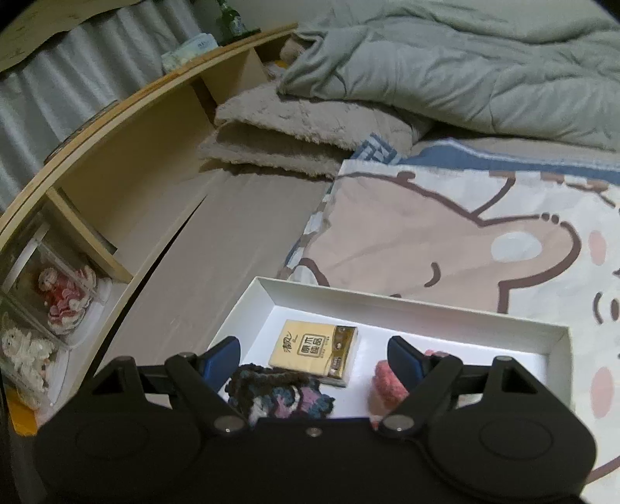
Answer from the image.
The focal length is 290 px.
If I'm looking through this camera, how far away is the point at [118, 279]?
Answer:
49 centimeters
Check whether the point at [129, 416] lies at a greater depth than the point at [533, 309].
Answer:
no
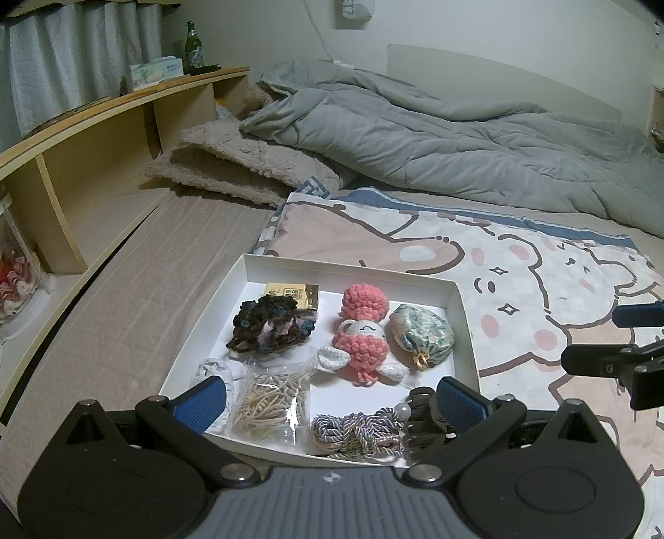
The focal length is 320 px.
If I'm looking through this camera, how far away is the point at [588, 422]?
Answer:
6 centimeters
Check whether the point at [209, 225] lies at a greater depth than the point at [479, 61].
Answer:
no
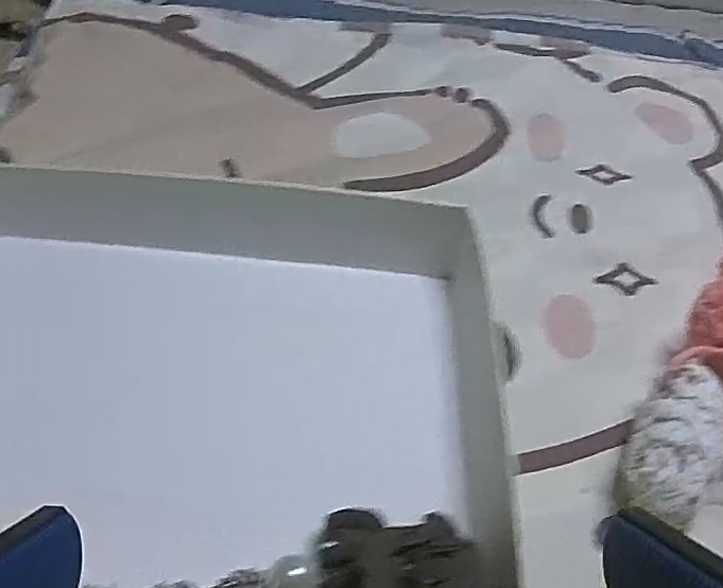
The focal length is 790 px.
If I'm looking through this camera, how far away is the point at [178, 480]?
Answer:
33 centimeters
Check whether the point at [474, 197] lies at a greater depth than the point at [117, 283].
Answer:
yes
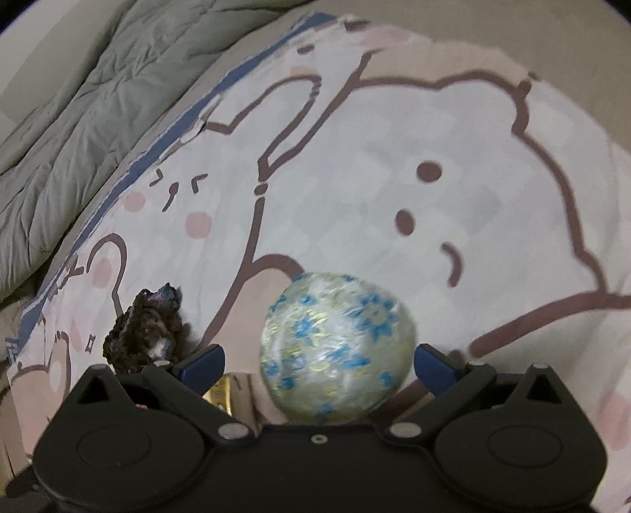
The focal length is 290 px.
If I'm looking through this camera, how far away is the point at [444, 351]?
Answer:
16 centimeters
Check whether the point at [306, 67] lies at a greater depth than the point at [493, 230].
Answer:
yes
